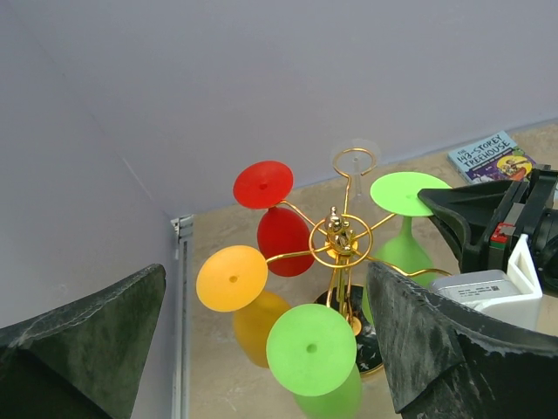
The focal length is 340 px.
**Question:** Tell me how far into the scene pixel (295, 406) sits, measured from the camera. Tell me briefly.
**Answer:** Relative to the camera, pixel (295, 406) sits at a depth of 53.2 cm.

**Question:** Checking: how far is pixel (215, 291) from my camera right now? Tell me briefly.
**Answer:** Pixel (215, 291) lies at roughly 33.2 cm from the camera.

**Question:** does pixel (184, 96) sit further than 38 cm away from the lens
(Y/N)
**Answer:** Y

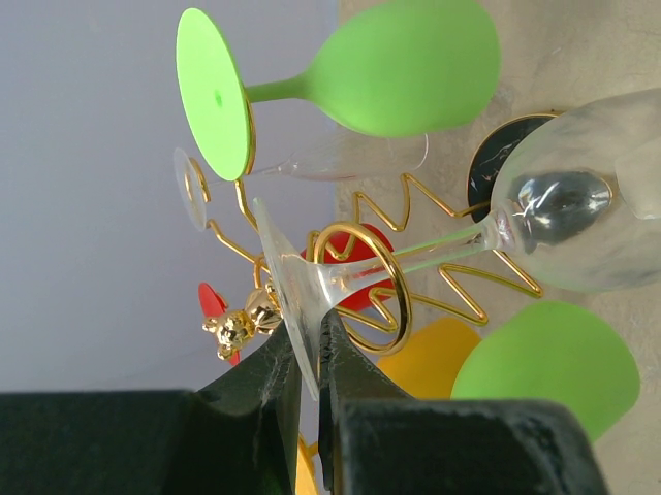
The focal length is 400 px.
**Question:** Tell me how far into the scene pixel (561, 219) sits, measured from the camera. Tell me briefly.
**Answer:** Relative to the camera, pixel (561, 219) sits at a depth of 13.3 cm.

**Question:** Checking: how far is pixel (61, 232) from my camera right now? Tell me briefly.
**Answer:** Pixel (61, 232) lies at roughly 50.2 cm from the camera.

**Question:** does pixel (177, 382) sit further than 120 cm away from the lens
(Y/N)
**Answer:** N

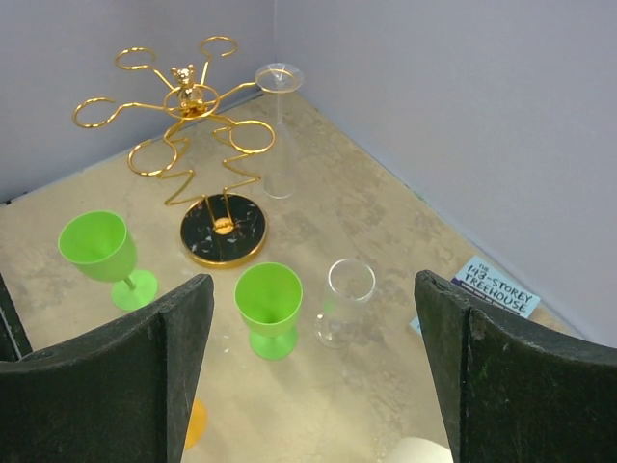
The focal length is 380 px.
**Question:** Tell me how far into the scene pixel (354, 101) sits, measured from the camera. Tell me briefly.
**Answer:** Relative to the camera, pixel (354, 101) sits at a depth of 81.0 cm.

**Question:** Checking: how far is pixel (577, 196) from my camera right now? Tell me briefly.
**Answer:** Pixel (577, 196) lies at roughly 54.1 cm from the camera.

**Question:** does pixel (285, 222) sit further than 30 cm away from the lens
(Y/N)
**Answer:** Y

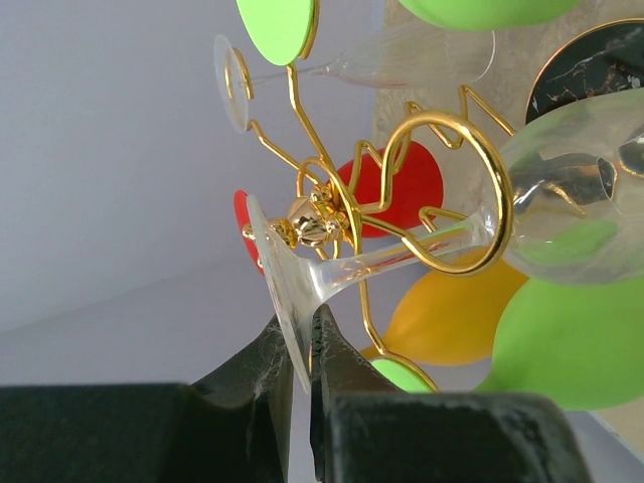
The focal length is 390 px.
**Question:** Tell me how far into the scene pixel (404, 201) sits, measured from the camera. Tell me briefly.
**Answer:** Relative to the camera, pixel (404, 201) sits at a depth of 33.5 cm.

**Question:** Checking: how far is pixel (181, 121) from my camera right now? Tell me briefly.
**Answer:** Pixel (181, 121) lies at roughly 52.7 cm from the camera.

**Question:** does pixel (10, 218) sit further than 40 cm away from the lens
(Y/N)
**Answer:** Y

